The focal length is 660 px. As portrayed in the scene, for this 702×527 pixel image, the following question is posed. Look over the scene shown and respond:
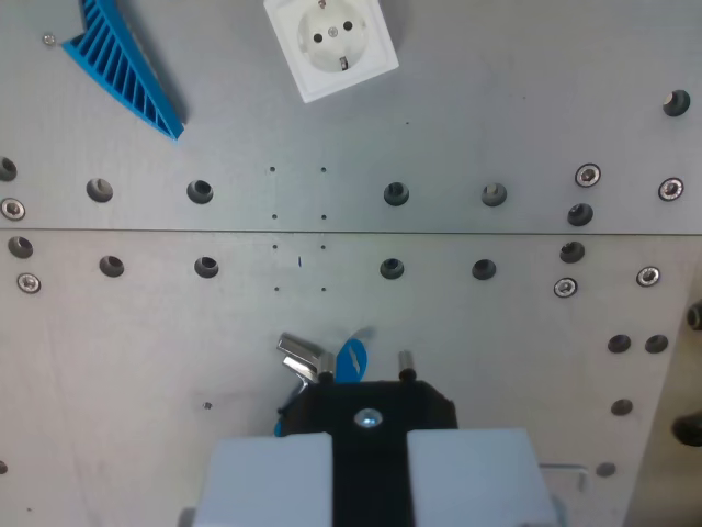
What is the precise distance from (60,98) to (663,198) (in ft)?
1.393

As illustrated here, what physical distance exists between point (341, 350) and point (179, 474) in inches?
8.04

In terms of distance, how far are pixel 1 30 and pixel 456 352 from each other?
0.398 metres

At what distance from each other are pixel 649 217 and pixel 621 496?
0.283 meters

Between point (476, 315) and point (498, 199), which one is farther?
point (476, 315)

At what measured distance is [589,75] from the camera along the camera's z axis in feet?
1.453

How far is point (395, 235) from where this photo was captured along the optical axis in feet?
1.619

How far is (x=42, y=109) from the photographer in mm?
449

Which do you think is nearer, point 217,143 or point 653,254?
point 217,143

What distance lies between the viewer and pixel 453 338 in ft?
1.762

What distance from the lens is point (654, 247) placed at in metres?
0.503

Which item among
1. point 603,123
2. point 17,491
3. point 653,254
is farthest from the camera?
point 17,491

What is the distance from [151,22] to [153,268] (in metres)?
0.177

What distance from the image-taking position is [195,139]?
459 millimetres

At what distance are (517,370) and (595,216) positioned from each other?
14.4 centimetres

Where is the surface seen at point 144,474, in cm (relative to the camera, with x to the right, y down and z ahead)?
(-18.9, 18.5, 60.1)

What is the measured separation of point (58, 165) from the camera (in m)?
0.467

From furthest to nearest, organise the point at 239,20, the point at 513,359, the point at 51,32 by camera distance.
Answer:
the point at 513,359, the point at 239,20, the point at 51,32

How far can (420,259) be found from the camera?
1.652 ft

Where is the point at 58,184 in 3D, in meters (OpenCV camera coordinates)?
(-0.209, -0.060, 0.473)

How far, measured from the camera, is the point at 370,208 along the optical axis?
483mm

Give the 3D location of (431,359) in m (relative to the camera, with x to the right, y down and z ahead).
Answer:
(0.064, 0.074, 0.546)

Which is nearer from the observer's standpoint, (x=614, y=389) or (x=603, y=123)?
(x=603, y=123)
